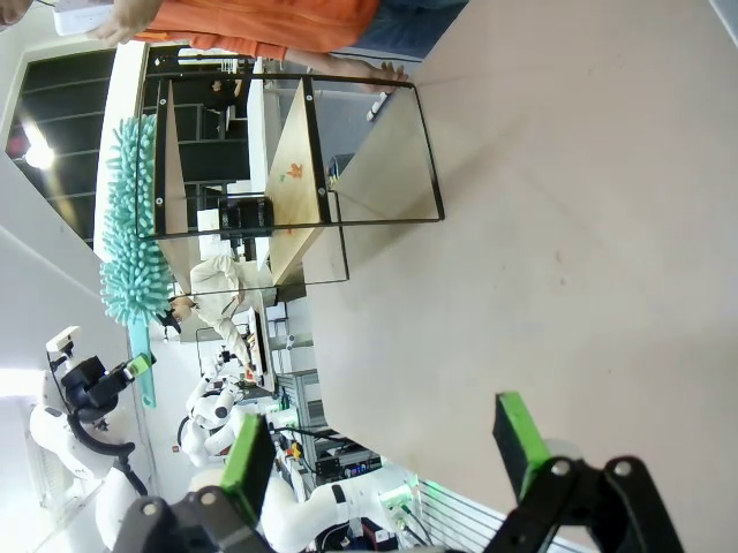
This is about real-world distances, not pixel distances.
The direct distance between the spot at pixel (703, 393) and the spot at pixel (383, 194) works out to 54.9 centimeters.
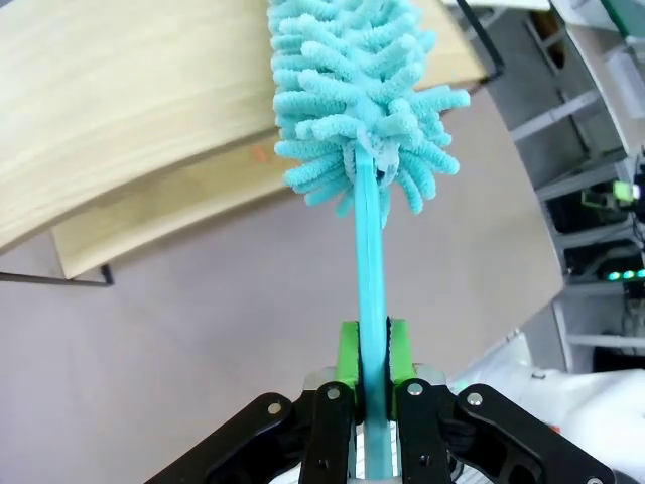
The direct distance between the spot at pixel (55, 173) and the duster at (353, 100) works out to 16.5 centimeters.
